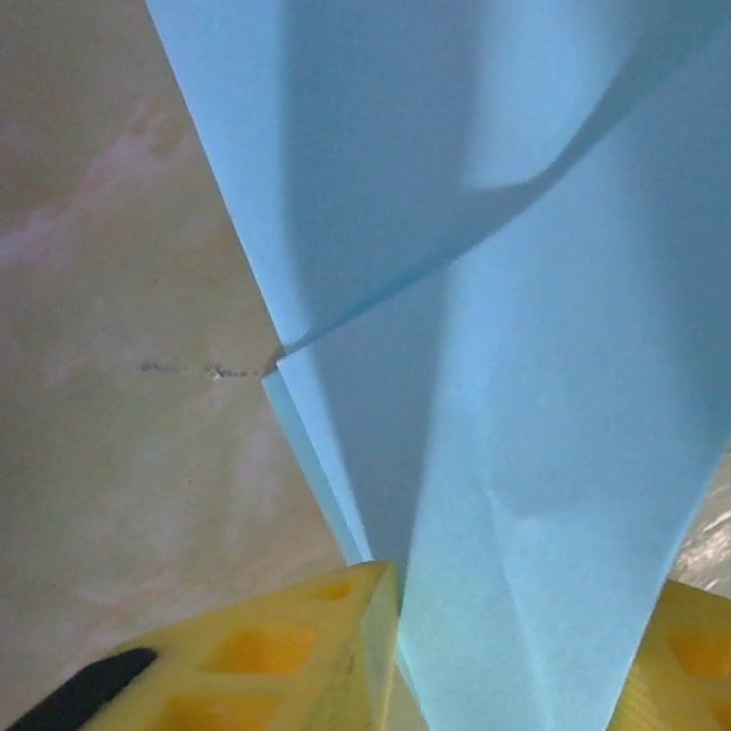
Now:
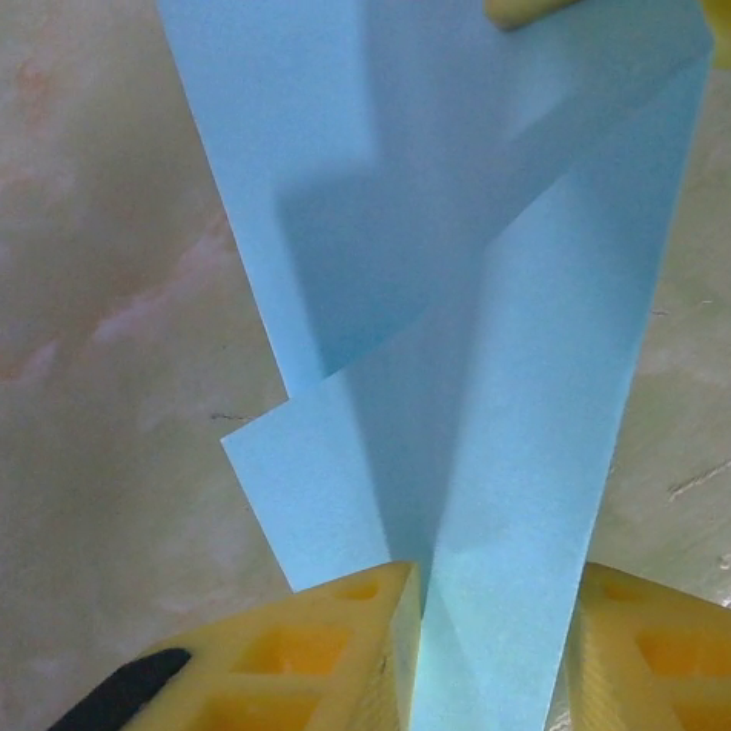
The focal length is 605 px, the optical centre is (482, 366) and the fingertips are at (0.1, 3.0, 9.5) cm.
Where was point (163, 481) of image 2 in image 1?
[82, 447]
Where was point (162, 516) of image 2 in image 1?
[82, 490]
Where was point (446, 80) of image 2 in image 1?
out of view
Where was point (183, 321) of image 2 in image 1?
[100, 246]
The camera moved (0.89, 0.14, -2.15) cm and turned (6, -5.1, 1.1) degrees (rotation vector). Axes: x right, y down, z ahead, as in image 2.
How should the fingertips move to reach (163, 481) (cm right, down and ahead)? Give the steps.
Same point in image 1: (82, 447)
Lens distortion: small
With the camera's turn undone = (82, 447) rotated by (-6, 5.1, -1.1) degrees = (151, 514)
Disparity in y = 514 − 481 = 33 px
Pixels from centre = 514 − 366 = 148 px
Depth = (focal length × move down − pixels from centre × move ahead) / disparity = (605 × 0.14 − 148 × (-2.15)) / 33 = (84.7 − (-318.2)) / 33 = 402.9 / 33 = 12.2 cm
Right of the camera = (x − centre x) × depth / focal length = (163 − 482) × 12.2 / 605 = -6.4 cm
Down from the camera = (y − centre y) × depth / focal length = (481 − 366) × 12.2 / 605 = 2.3 cm
From the fingertips = (right, down, depth) − fingertips = (-6.4, 2.3, 12.2) − (0.1, 3.0, 9.5) = (-6.5, -0.7, 2.7) cm
Is that point where the fingertips would close? no
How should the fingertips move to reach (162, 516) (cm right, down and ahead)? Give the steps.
Same point in image 1: (82, 490)
Lens distortion: small
With the camera's turn undone = (82, 490) rotated by (-6, 5.1, -1.1) degrees = (149, 556)
Disparity in y = 556 − 516 = 40 px
Pixels from centre = 556 − 366 = 190 px
Depth = (focal length × move down − pixels from centre × move ahead) / disparity = (605 × 0.14 − 190 × (-2.15)) / 40 = (84.7 − (-408.5)) / 40 = 493.2 / 40 = 12.3 cm
Right of the camera = (x − centre x) × depth / focal length = (162 − 482) × 12.3 / 605 = -6.5 cm
Down from the camera = (y − centre y) × depth / focal length = (516 − 366) × 12.3 / 605 = 3.0 cm
From the fingertips = (right, down, depth) − fingertips = (-6.5, 3.0, 12.3) − (0.1, 3.0, 9.5) = (-6.6, 0.0, 2.8) cm
Is that point where the fingertips would close? no
